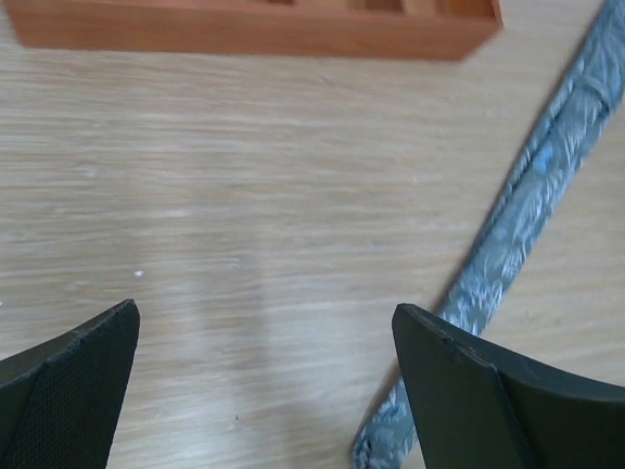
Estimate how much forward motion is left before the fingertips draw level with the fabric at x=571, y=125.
261 millimeters or so.
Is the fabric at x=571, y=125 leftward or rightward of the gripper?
The answer is right.
